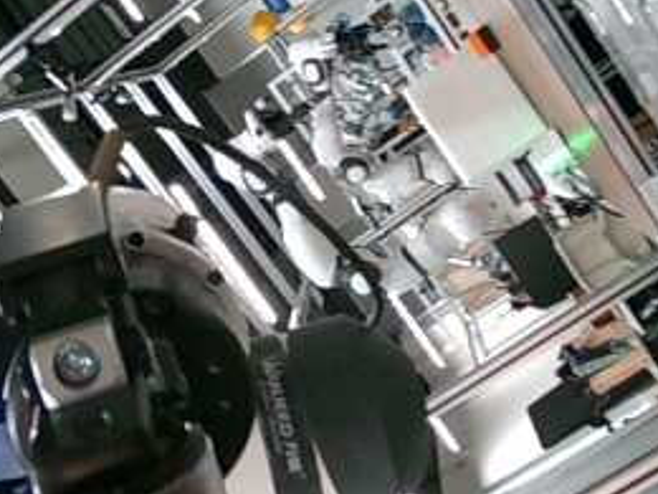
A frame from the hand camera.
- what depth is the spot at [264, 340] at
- 34.3 centimetres
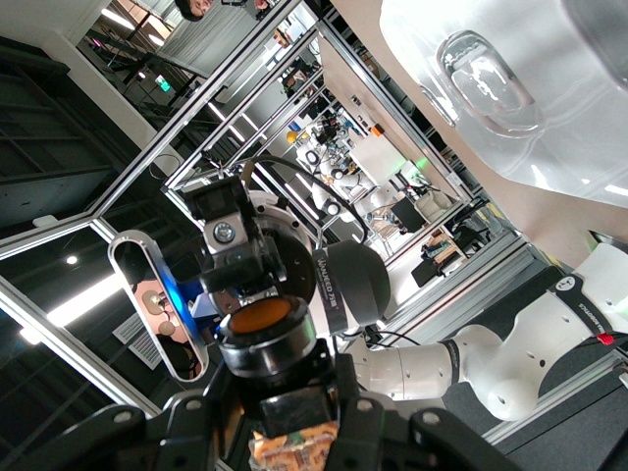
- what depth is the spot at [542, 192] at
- 87.5 centimetres
